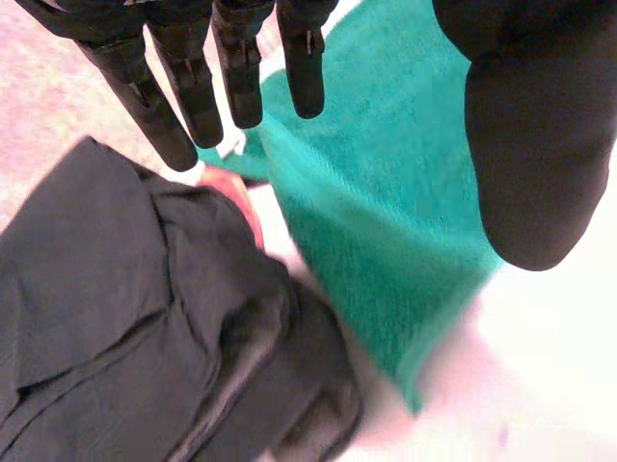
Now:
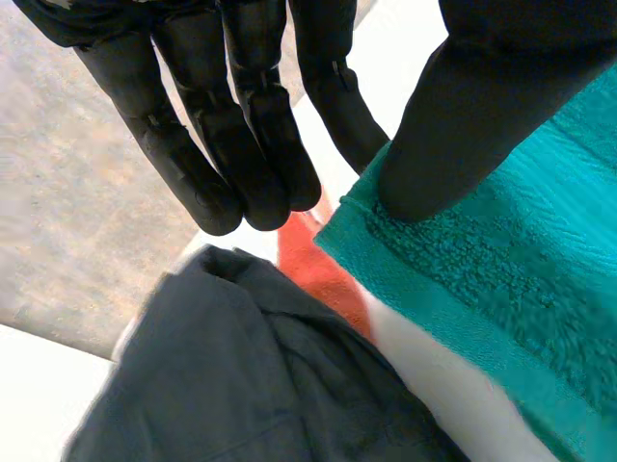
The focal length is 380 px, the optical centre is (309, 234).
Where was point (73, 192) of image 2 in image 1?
[7, 132]
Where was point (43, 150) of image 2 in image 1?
out of view
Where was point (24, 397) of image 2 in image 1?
out of view
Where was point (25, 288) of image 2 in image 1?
out of view
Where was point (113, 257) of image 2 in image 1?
hidden
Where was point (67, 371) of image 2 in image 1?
out of view
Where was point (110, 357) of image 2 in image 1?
hidden
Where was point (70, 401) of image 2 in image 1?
out of view
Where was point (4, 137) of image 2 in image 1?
out of view
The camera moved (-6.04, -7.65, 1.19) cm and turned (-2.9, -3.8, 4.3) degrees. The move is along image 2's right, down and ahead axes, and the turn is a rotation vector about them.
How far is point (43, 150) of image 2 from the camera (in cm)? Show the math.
Match in image 1: out of view, so can't triangulate
Depth by eye ≈ 47.6 cm
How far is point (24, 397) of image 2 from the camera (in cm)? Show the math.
Match in image 1: out of view, so can't triangulate
Depth by eye ≈ 47.6 cm
